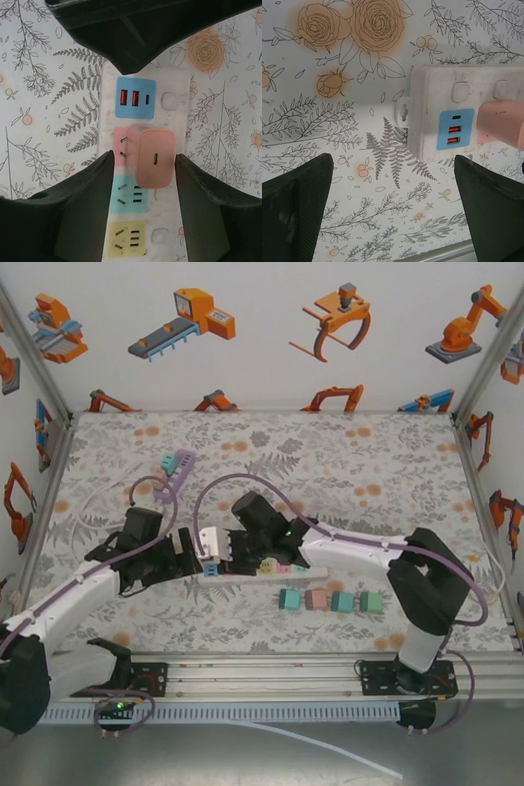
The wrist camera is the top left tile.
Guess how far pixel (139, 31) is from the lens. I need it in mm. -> Roughly 103 mm.
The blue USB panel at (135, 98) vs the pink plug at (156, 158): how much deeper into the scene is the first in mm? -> Roughly 36 mm.
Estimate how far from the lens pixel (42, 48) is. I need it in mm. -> Roughly 196 mm.
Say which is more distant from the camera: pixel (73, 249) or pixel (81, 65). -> Pixel (81, 65).
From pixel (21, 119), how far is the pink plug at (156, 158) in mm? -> Roughly 130 mm.
